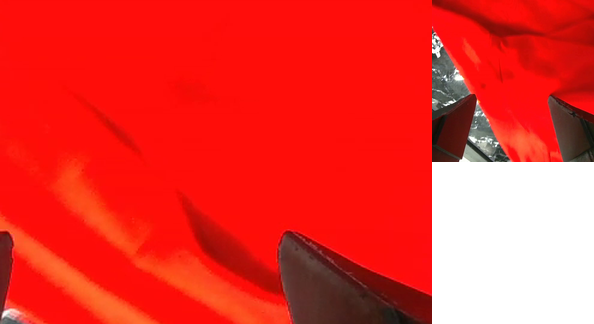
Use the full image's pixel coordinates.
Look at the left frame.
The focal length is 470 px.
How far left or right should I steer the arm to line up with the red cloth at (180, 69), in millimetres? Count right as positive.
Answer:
+12
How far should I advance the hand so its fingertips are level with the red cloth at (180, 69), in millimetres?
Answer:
42
